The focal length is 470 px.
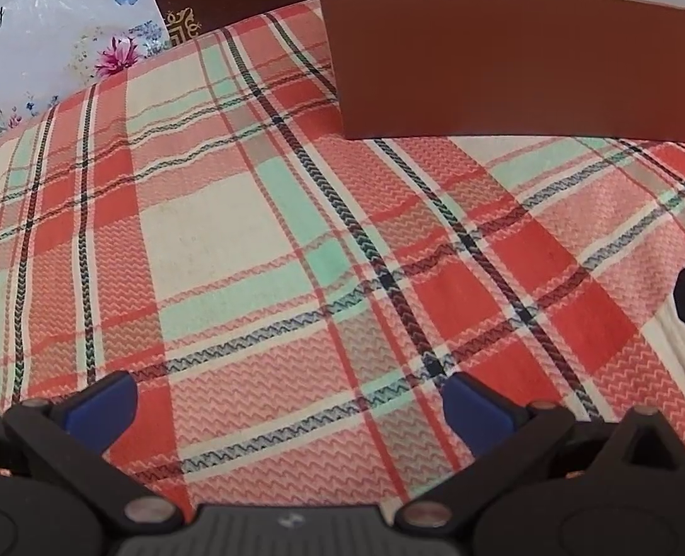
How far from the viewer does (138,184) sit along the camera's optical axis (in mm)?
290

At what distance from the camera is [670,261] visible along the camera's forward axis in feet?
0.632

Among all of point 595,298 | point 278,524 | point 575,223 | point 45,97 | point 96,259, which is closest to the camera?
point 278,524

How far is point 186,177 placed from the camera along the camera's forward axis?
28.8 centimetres

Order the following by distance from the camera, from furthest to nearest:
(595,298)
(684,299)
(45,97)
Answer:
1. (45,97)
2. (595,298)
3. (684,299)

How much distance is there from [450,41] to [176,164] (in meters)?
0.193

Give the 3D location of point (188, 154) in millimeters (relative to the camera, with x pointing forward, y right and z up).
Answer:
(304, -105, 85)

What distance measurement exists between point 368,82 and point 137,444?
22.1 cm

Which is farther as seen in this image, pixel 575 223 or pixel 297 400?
pixel 575 223

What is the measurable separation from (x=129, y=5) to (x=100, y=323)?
1.182 ft

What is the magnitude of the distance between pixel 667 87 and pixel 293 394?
279mm

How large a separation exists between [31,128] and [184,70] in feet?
0.551

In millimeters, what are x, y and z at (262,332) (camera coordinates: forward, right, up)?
(207, -35, -24)

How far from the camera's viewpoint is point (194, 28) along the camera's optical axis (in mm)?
438

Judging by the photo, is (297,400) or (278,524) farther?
(297,400)

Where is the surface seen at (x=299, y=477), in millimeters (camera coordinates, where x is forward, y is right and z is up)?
(164, -15, -75)

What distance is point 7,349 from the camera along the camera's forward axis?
0.706 ft

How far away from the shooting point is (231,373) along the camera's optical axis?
0.195 m

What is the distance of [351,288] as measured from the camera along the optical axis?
0.216 metres

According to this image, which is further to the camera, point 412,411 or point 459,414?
point 412,411

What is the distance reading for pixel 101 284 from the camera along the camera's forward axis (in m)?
0.236

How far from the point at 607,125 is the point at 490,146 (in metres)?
0.084

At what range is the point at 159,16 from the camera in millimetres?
412
